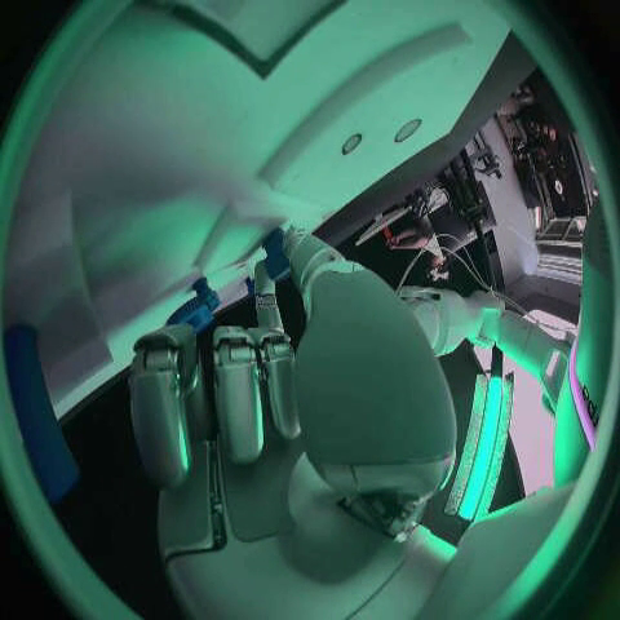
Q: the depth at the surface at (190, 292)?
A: Approx. 5.2 inches
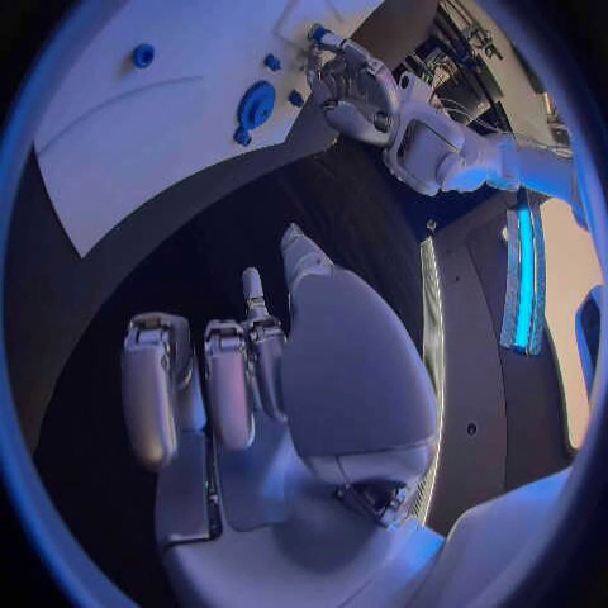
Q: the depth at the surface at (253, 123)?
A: Approx. 7.2 inches
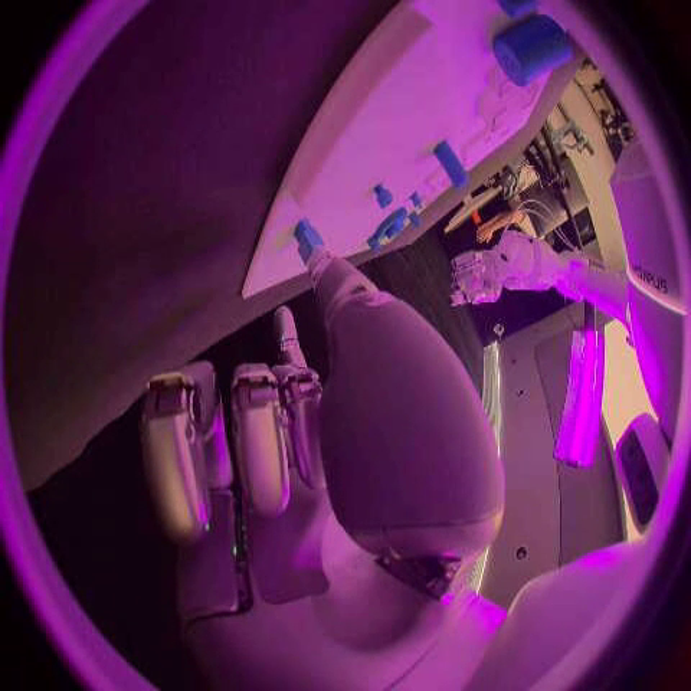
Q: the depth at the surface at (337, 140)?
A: Approx. 3.0 inches
